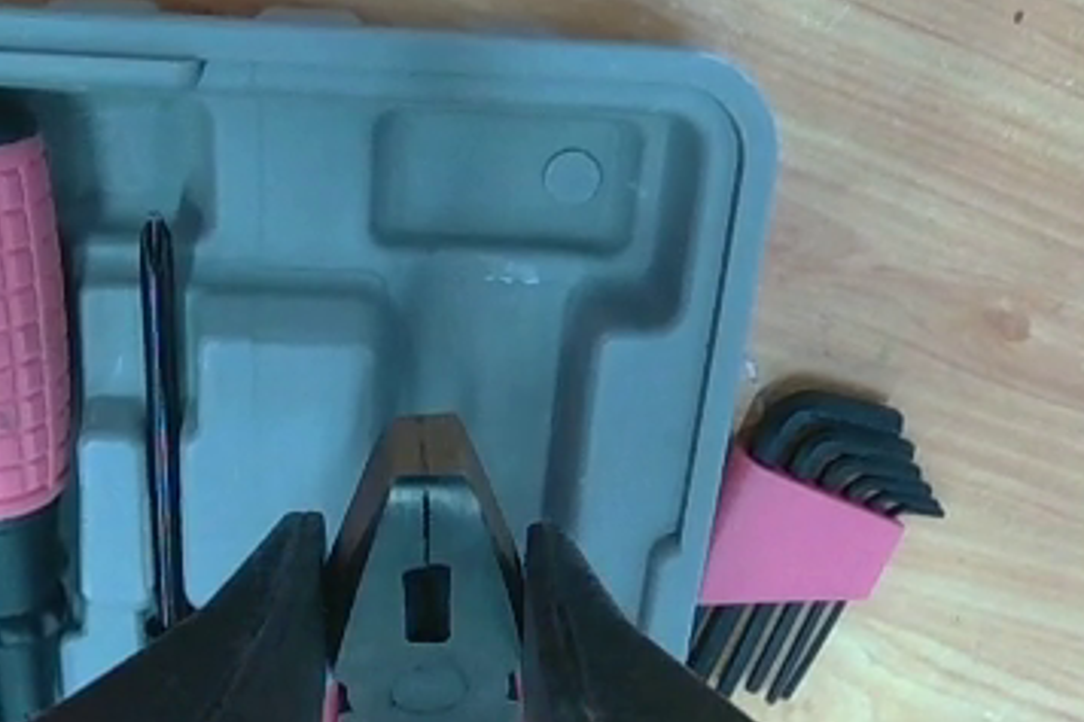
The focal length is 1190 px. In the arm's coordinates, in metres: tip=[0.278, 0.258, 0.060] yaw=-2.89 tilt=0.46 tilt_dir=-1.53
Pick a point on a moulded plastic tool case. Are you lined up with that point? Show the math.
Moulded plastic tool case: at (500, 230)
Spot straight below the gripper: (430, 552)
Error right in the image ≈ 0.012 m
Error up in the image ≈ 0.031 m
Image right, in the arm's axes = (cos(yaw), sin(yaw)) = (cos(-2.89), sin(-2.89)) = (-0.969, -0.249)
Image up, in the arm's axes = (-sin(yaw), cos(yaw)) = (0.249, -0.969)
Move = error right · image right + error up · image up = 0.012 · (-0.969, -0.249) + 0.031 · (0.249, -0.969) = (-0.004, -0.033) m
Goal = tip + move = (0.278, 0.258) + (-0.004, -0.033) = (0.274, 0.225) m
Length of the move = √((-0.004)² + (-0.033)²) = 0.033 m
Lined up (within 0.02 m)? 0.033 ≥ 0.02, so no
